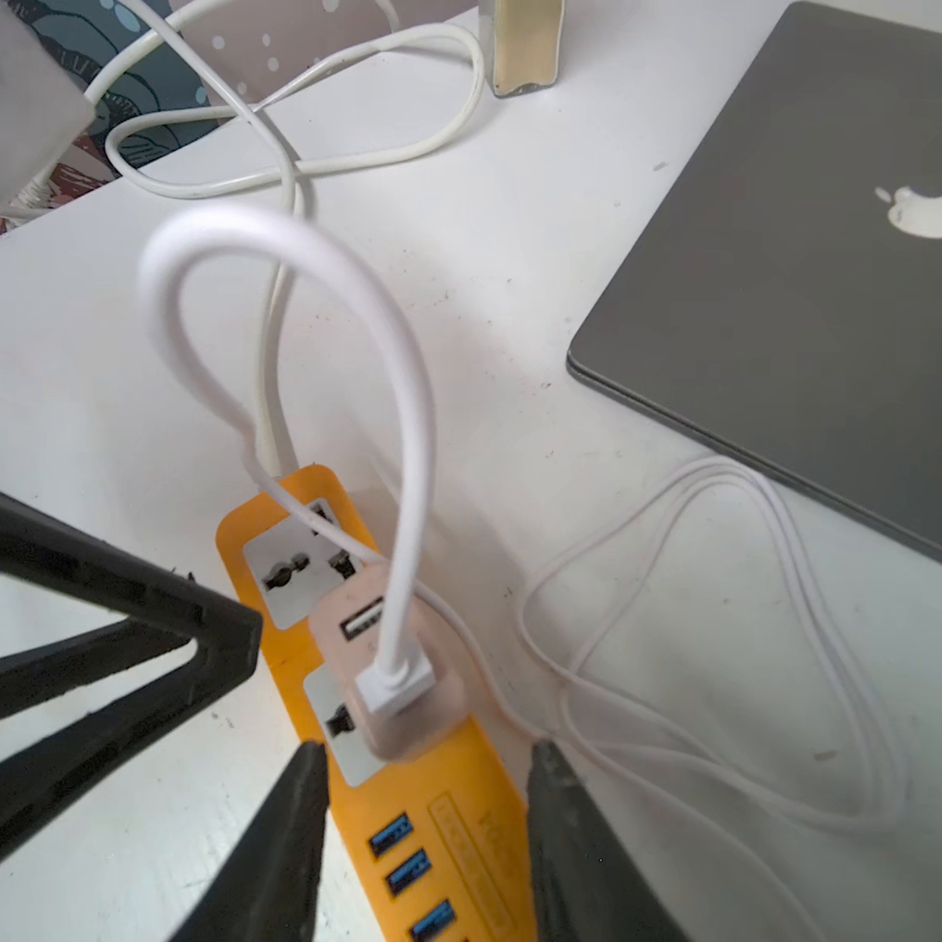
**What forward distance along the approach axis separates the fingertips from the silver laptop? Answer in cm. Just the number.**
17.6

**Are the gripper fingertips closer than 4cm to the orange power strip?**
Nope.

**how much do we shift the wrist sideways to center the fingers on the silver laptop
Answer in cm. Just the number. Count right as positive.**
20.2

